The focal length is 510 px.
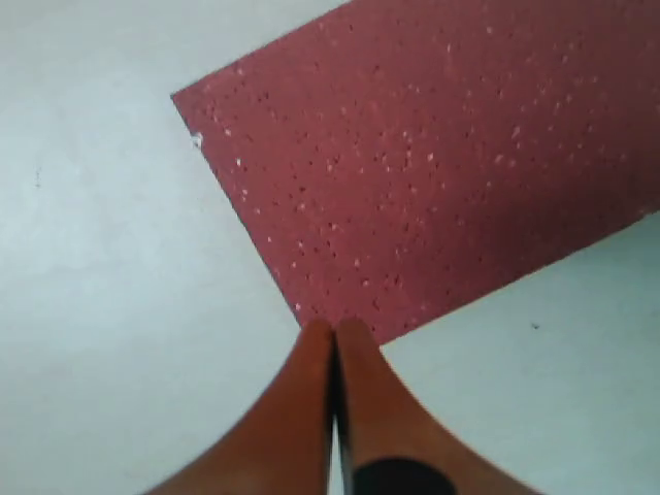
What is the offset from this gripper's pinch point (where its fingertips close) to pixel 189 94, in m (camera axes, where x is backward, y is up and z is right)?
(-0.067, 0.079, -0.052)

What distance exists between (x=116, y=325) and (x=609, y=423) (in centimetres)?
25.0

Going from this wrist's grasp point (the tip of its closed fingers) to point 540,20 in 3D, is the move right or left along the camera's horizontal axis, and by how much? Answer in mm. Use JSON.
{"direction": "right", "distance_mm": 76}

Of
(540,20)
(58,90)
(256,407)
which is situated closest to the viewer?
(256,407)

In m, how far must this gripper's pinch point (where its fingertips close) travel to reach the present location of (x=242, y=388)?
0.15

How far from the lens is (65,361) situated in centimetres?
24.7

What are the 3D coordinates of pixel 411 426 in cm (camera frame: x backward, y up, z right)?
(-7.4, -2.9, 1.2)

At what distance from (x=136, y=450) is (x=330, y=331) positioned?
7.70 inches

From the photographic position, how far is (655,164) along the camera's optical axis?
19.5 cm

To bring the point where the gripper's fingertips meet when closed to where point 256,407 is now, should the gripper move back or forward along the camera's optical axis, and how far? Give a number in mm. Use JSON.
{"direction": "back", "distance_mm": 40}

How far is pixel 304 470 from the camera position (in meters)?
0.06

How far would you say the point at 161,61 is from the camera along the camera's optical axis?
23.1 cm

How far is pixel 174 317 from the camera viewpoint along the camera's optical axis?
24.3 centimetres

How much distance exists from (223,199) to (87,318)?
87 millimetres

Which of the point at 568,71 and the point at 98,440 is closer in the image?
the point at 568,71

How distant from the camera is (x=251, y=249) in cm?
24.1

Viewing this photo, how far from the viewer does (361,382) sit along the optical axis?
8.7cm

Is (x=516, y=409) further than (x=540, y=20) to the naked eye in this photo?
Yes

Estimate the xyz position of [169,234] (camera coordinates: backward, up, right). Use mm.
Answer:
(-239, -5, -75)

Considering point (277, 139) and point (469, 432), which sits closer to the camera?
point (277, 139)

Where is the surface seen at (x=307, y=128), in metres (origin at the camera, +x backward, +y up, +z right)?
(-0.188, 0.036, -0.007)

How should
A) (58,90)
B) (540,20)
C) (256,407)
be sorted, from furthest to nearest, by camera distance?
(58,90)
(540,20)
(256,407)

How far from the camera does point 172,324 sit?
9.60 inches

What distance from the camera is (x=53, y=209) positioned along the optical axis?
9.33 inches

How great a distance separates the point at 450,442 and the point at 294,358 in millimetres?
36

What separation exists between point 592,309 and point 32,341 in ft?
0.89
